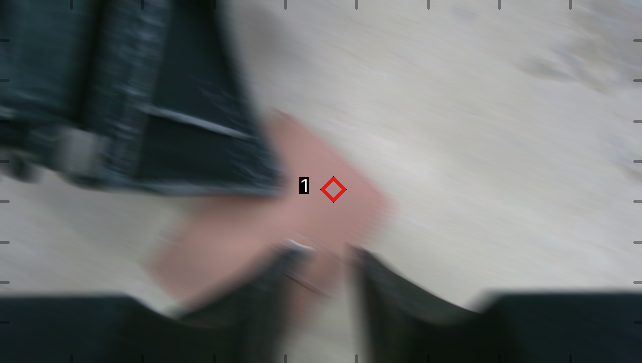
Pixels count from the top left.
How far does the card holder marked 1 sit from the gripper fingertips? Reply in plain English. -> Straight-line range from the fingertips to the card holder marked 1: 1.7 inches.
